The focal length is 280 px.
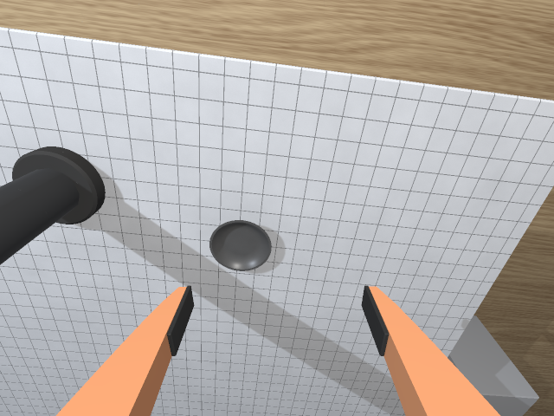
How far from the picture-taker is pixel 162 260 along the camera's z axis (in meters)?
0.39

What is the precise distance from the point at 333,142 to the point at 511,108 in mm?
185

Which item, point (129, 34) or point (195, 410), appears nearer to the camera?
point (195, 410)

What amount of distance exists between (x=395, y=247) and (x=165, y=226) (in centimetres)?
30.0

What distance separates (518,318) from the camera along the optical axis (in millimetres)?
1510

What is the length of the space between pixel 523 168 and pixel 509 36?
897 mm

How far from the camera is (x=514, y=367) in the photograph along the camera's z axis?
124.2 centimetres

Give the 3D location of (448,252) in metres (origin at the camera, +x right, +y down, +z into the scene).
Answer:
(0.231, 0.060, 0.383)

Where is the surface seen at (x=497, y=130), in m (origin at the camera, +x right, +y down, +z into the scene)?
(0.238, -0.084, 0.307)

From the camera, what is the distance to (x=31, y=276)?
399mm

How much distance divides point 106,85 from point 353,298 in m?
0.41

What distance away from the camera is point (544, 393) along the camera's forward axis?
6.012 feet

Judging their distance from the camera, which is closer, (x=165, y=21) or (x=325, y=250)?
(x=325, y=250)

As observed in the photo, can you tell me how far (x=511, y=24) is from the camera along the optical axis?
89.7 centimetres

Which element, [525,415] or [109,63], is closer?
[109,63]

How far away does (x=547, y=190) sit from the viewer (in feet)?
1.12

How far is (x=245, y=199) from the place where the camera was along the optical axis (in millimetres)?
345

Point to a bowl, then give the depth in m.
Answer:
(240, 245), 0.372 m
